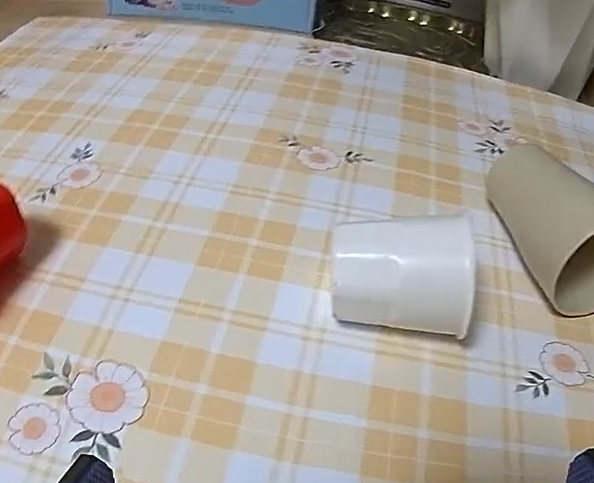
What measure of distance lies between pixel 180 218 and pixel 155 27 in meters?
0.33

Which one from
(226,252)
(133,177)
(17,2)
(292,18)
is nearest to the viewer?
(226,252)

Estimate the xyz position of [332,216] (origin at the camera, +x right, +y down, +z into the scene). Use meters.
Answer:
(0.022, -0.016, 0.357)

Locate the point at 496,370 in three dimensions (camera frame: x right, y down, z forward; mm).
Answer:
(105, 67, 277)

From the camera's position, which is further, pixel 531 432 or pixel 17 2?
pixel 17 2

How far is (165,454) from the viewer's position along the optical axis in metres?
0.23

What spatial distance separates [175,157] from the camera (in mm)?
389

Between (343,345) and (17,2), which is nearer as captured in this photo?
(343,345)

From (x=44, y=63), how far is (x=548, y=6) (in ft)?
1.66

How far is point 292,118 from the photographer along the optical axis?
17.40 inches

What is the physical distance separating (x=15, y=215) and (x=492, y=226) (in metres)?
0.30

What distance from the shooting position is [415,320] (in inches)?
10.41

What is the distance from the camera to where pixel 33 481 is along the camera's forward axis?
0.687 feet

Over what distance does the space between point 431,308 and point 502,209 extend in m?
0.12

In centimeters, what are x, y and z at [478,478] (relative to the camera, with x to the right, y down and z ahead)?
(8.2, 10.8, 23.0)

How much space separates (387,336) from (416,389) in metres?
0.04

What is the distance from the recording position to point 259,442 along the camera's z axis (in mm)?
237

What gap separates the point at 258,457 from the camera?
231mm

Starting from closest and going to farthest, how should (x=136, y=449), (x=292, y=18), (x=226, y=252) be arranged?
1. (x=136, y=449)
2. (x=226, y=252)
3. (x=292, y=18)

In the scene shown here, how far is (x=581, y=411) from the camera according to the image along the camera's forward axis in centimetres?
25.9

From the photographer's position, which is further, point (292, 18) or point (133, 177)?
point (292, 18)

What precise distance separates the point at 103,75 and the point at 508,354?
1.356ft

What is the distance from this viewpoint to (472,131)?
1.519 feet
